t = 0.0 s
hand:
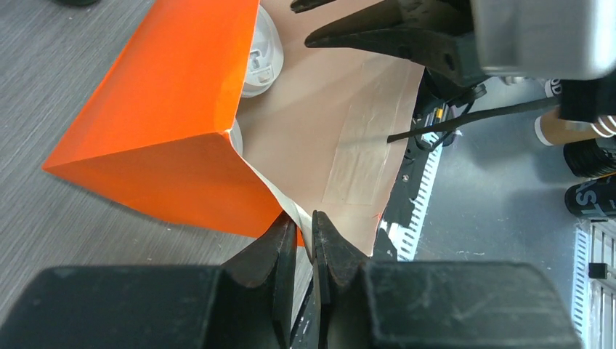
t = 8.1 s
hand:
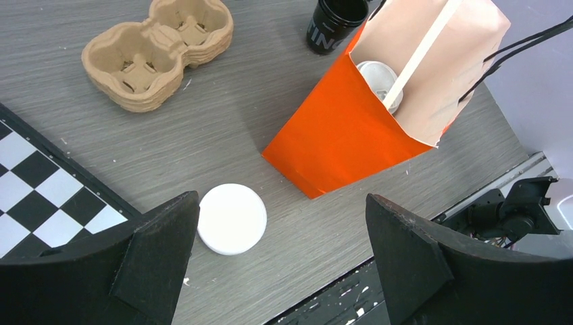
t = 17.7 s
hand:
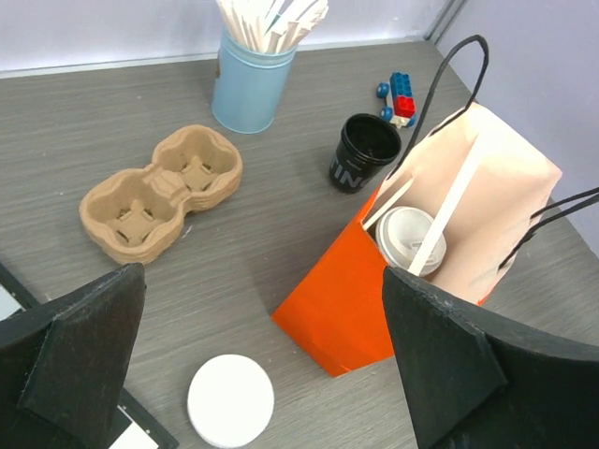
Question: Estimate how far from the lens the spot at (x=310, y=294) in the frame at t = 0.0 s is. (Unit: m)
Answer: 0.378 m, roughly.

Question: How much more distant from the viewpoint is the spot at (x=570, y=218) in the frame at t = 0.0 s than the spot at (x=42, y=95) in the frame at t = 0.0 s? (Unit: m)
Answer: It's 0.279 m farther away.

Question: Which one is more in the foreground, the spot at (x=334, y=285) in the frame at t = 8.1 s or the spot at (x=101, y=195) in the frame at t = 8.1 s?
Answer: The spot at (x=101, y=195) in the frame at t = 8.1 s is in front.

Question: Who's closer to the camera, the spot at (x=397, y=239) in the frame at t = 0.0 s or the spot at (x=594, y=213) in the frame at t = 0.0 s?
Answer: The spot at (x=397, y=239) in the frame at t = 0.0 s, it seems.

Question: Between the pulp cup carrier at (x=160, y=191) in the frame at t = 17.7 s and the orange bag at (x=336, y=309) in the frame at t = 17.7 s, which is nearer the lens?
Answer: Going with the orange bag.

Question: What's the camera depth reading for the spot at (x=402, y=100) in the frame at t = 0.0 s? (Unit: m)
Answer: 0.202 m from the camera.

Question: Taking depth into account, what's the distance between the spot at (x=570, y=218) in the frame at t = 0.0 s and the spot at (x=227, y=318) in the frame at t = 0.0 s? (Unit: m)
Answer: About 0.761 m apart.

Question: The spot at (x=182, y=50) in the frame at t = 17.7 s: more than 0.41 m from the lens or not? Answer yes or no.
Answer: yes

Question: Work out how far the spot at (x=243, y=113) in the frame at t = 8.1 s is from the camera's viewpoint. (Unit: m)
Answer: The depth is 0.482 m.

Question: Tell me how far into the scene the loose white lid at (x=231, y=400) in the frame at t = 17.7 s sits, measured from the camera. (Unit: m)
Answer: The loose white lid at (x=231, y=400) in the frame at t = 17.7 s sits about 0.422 m away.

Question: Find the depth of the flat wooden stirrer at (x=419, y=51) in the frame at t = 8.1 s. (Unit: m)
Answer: It's about 0.345 m away.

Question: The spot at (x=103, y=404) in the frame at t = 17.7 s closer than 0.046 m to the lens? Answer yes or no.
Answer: no

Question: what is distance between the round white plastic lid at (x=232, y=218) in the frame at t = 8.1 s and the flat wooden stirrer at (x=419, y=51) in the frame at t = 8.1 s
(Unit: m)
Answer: The distance is about 0.311 m.

